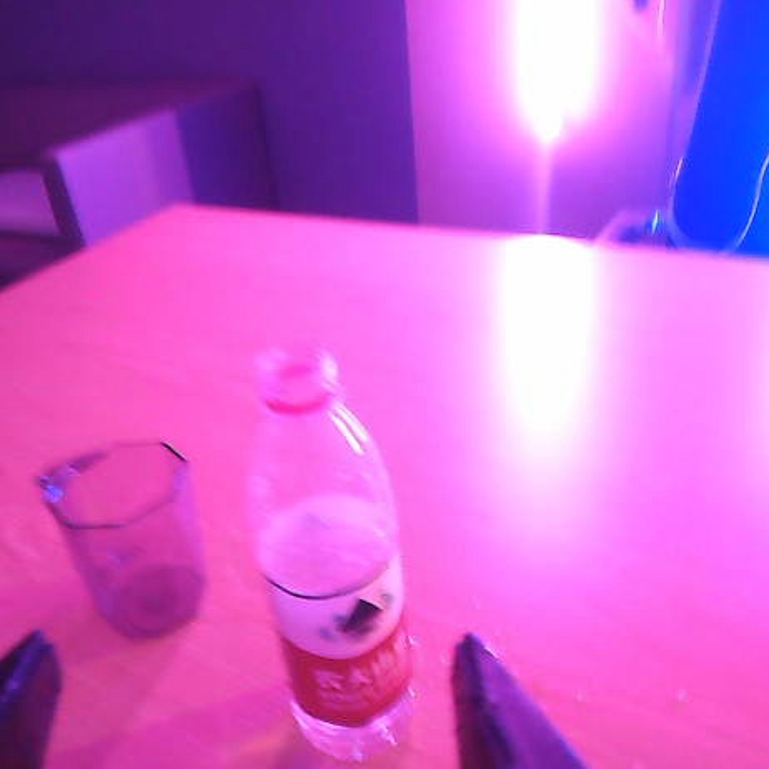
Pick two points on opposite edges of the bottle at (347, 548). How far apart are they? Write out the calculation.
True size ≈ 6.2 cm
Edge pixels: (259, 565), (397, 540)
Size in pixels = √((397 − 259)² + (565 − 540)²) = 140 px
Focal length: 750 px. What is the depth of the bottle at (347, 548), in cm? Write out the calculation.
Distance = focal length × true size / size in pixels = 750 × 6.2 / 140 = 33.2 cm
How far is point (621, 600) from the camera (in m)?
0.457
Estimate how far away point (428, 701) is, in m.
0.414
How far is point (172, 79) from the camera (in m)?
2.348
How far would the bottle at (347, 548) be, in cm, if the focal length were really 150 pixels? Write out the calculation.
Distance = focal length × true size / size in pixels = 150 × 6.2 / 140 = 6.6 cm
